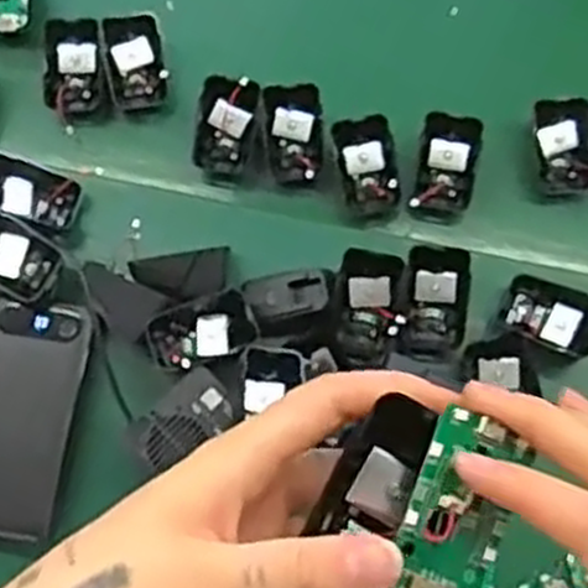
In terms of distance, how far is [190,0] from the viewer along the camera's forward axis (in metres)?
0.771

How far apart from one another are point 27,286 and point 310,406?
400 millimetres

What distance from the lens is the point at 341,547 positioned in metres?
0.292

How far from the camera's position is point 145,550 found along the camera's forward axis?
0.292 m

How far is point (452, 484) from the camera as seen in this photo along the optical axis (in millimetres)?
301

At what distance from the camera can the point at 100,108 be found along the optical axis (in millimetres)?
733

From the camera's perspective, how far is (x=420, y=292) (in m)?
0.673

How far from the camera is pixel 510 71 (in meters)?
0.840

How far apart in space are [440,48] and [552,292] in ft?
0.908

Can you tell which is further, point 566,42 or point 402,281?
point 566,42

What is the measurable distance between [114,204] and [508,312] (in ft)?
0.976

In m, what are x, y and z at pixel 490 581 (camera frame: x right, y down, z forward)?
(0.129, 0.188, 0.639)

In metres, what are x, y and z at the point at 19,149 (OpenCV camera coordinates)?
(-0.212, -0.112, 0.744)

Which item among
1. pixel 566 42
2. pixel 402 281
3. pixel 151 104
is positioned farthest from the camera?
pixel 566 42

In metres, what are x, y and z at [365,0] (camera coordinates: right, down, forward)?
(0.061, -0.251, 0.809)

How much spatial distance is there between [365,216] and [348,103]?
0.129 meters

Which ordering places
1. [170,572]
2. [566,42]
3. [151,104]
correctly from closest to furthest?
[170,572]
[151,104]
[566,42]

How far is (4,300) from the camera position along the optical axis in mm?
673

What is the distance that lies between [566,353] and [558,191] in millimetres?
128

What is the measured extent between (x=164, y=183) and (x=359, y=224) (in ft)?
0.494

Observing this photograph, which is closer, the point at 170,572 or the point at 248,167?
the point at 170,572

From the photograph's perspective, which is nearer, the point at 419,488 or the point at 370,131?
the point at 419,488

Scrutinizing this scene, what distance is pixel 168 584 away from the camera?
28.7 centimetres
